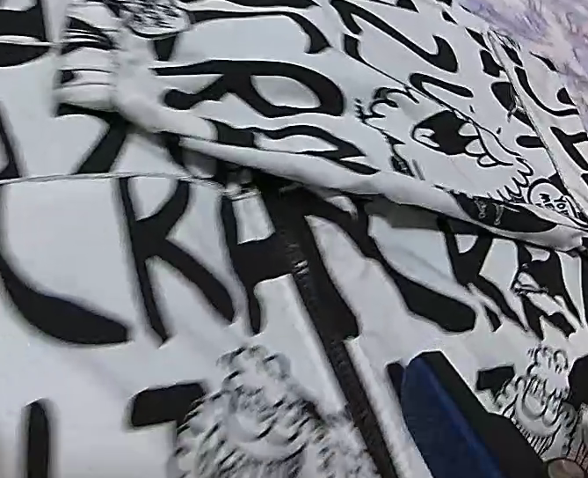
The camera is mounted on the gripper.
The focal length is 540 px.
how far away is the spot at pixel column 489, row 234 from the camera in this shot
about 30.2 cm
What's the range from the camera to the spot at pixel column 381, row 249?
about 25.9 cm
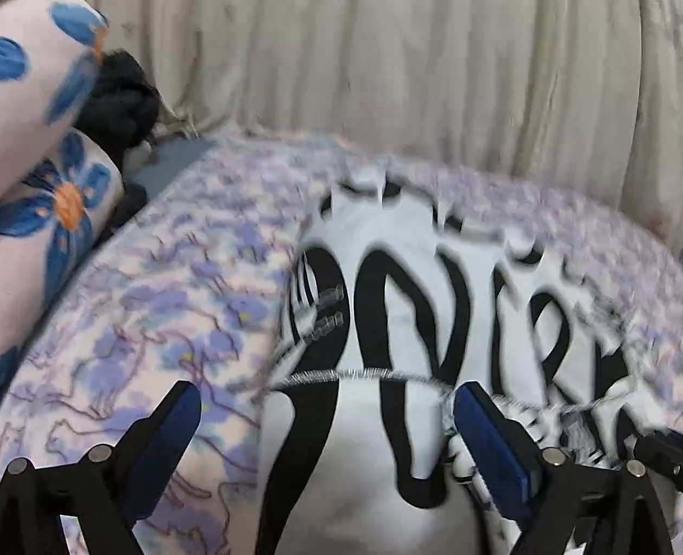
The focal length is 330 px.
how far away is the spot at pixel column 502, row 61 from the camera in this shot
about 69.0 cm
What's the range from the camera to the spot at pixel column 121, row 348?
about 25.6 cm
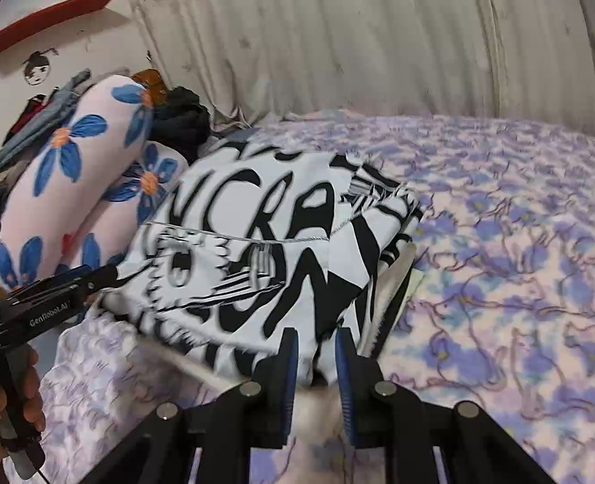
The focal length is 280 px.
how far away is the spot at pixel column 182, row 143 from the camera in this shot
about 84.4 cm
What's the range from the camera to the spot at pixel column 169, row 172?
about 73.0 cm
